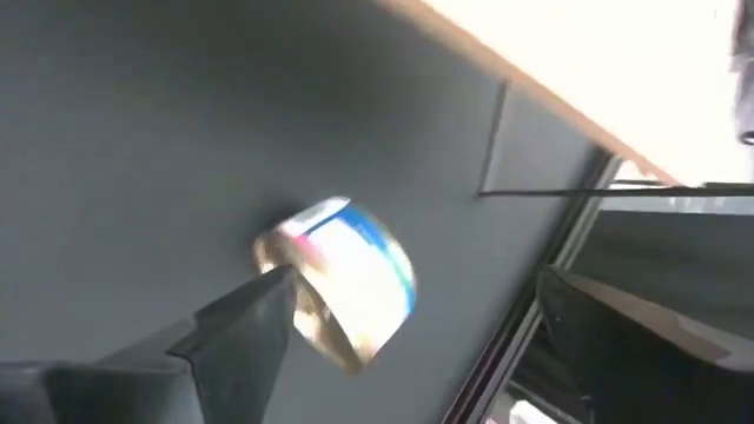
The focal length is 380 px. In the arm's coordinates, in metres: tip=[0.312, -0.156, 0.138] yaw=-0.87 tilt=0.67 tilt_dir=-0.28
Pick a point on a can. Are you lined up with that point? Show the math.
Can: at (342, 249)
Where the gripper would land if it went straight down: (315, 255)
Gap right in the image ≈ 0.014 m
Gap up in the image ≈ 0.003 m
Image right, in the arm's axes = (cos(yaw), sin(yaw)) = (cos(-0.87), sin(-0.87)) = (0.645, -0.764)
Image up, in the arm's axes = (-sin(yaw), cos(yaw)) = (0.764, 0.645)
Move = gap right × image right + gap up × image up = 0.014 × (0.645, -0.764) + 0.003 × (0.764, 0.645) = (0.011, -0.009) m
Goal = tip + move = (0.312, -0.156) + (0.011, -0.009) = (0.323, -0.165) m
Distance to move = √(0.011² + (-0.009)²) = 0.014 m
Lined up (within 0.02 m)? 0.014 < 0.02, so yes
